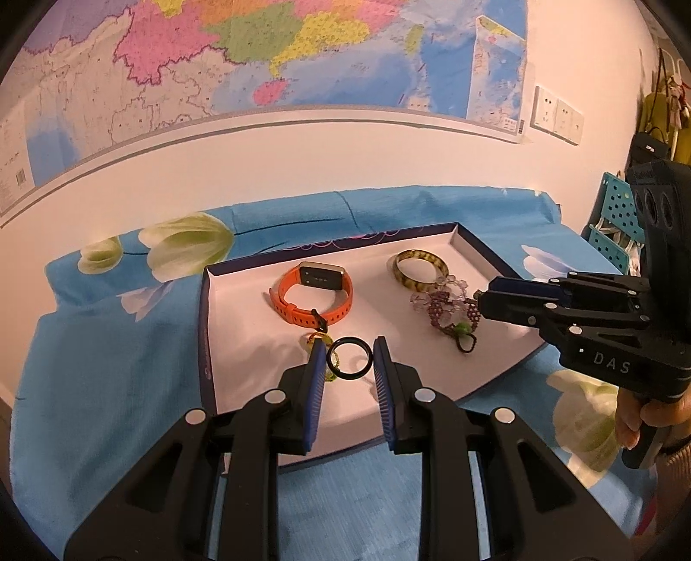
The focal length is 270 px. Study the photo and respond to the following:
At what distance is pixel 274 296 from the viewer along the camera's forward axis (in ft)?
0.727

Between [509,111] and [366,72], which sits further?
[509,111]

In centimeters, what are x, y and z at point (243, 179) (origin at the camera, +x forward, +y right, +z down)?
(28.3, -12.3, -11.7)

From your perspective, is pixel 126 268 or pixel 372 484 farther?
pixel 126 268

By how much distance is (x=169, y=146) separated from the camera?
22.1 centimetres

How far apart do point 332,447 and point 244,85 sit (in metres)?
0.337

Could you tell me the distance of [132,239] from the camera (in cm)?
24.9

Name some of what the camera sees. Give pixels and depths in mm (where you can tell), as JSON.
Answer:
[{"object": "black ring", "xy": [349, 364]}, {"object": "shallow tray", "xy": [207, 311], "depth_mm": 199}]

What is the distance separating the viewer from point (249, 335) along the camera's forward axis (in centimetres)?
20.7

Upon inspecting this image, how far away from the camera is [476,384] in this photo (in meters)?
0.181

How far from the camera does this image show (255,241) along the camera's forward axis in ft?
1.010

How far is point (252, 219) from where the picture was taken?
29.7cm

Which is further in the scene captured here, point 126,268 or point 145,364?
point 126,268

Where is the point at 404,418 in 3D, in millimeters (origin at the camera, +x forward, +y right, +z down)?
(73, 18, 44)

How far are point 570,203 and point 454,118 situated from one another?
0.551 metres

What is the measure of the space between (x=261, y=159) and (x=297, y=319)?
19.3cm

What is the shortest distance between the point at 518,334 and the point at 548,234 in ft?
1.007

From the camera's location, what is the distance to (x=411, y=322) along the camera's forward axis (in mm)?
228
